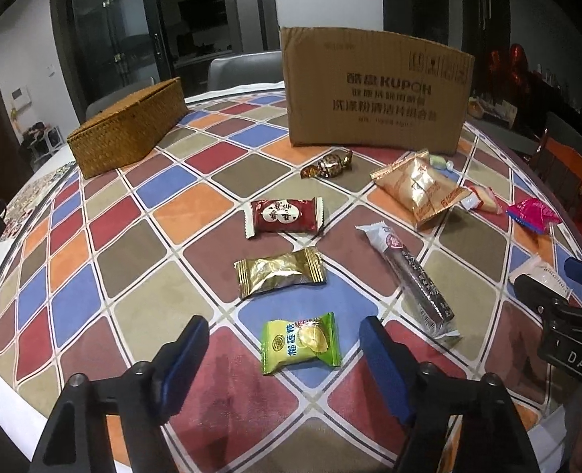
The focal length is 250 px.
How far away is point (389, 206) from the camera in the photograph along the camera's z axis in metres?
0.205

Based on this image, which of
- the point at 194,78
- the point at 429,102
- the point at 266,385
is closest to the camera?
the point at 266,385

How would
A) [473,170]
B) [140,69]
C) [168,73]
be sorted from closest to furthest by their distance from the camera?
1. [473,170]
2. [168,73]
3. [140,69]

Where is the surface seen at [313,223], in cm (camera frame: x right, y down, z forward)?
(1.6, -0.9, 17.8)

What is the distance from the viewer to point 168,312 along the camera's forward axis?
146 millimetres

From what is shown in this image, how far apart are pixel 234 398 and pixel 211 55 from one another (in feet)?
11.668

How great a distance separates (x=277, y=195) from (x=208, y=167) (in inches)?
4.29

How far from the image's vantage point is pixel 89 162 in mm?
303

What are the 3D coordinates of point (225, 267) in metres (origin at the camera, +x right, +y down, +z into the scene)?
(-0.046, 0.022, 0.170)

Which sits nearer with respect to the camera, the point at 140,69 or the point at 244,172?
the point at 244,172

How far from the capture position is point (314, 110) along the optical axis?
25.2 centimetres

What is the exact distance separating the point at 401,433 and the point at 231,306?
127 millimetres

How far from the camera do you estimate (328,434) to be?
91 millimetres

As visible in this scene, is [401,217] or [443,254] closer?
[443,254]

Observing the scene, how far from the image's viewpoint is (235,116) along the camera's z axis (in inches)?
15.80

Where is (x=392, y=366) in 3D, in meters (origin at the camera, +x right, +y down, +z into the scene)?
(0.037, 0.045, 0.073)

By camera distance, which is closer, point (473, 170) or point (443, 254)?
point (443, 254)

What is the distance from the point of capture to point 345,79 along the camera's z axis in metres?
0.221

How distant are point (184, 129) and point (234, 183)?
0.249 metres

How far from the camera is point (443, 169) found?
25.0 cm

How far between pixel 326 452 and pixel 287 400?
3.6 centimetres

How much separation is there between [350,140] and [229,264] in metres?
0.209

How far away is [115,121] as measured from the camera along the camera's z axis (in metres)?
0.267
